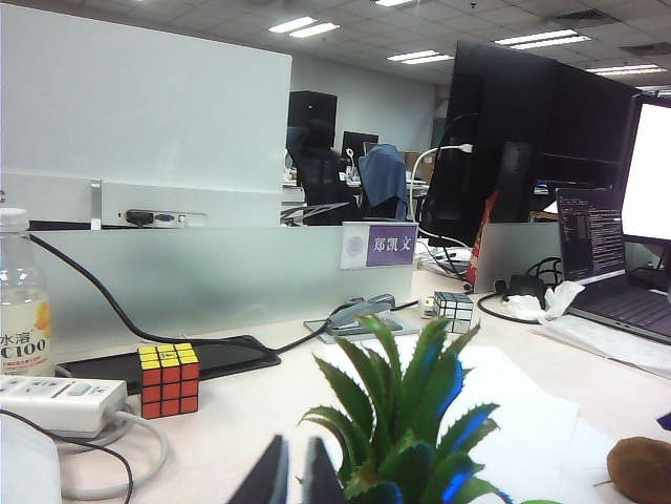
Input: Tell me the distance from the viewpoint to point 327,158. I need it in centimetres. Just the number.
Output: 273.8
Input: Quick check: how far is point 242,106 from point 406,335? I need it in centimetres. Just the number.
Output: 48.9
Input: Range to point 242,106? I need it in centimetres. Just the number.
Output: 84.2
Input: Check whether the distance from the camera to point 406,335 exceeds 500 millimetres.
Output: yes
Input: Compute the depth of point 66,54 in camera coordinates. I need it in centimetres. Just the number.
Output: 71.9
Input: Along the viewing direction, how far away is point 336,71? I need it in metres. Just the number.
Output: 6.112
